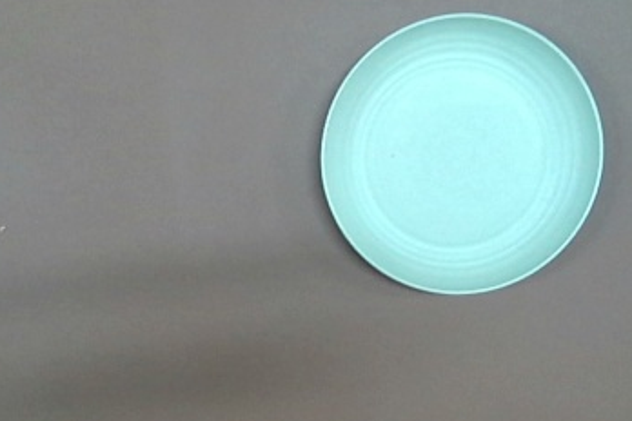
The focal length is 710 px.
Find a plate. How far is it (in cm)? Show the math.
Pixel: (464, 135)
Opposite edges: (322, 153), (602, 153)
Size in the image = 602 - 322 = 280 px
Actual size ~ 22.6 cm
Distance from the camera = focal length * actual size / size in the image = 710 * 22.6 / 280 = 57.3 cm
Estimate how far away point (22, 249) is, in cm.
62.8
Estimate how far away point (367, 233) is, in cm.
59.3
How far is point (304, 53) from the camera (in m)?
0.589
